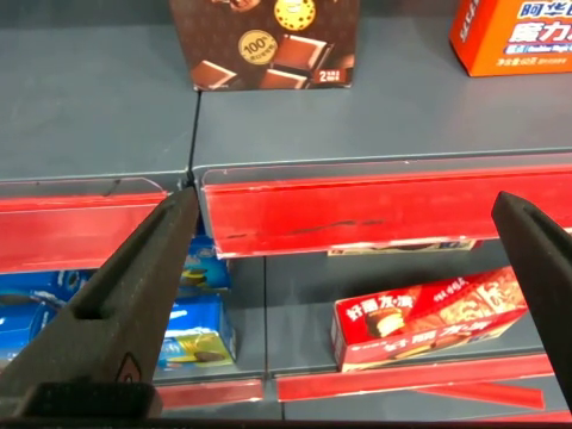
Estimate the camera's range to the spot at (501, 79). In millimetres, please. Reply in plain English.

From the lens, the spot at (501, 79) is about 220 mm away.

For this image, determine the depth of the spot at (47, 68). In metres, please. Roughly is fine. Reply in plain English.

The spot at (47, 68) is at a depth of 0.25 m.

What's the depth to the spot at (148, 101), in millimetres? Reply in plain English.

The spot at (148, 101) is at a depth of 226 mm.

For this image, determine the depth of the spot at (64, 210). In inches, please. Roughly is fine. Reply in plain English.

The camera sees the spot at (64, 210) at a depth of 8 in.

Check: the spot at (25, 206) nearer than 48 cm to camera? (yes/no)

yes

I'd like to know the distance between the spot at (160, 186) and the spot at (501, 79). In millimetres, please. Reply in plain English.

Taking depth into account, the spot at (160, 186) and the spot at (501, 79) are 202 mm apart.

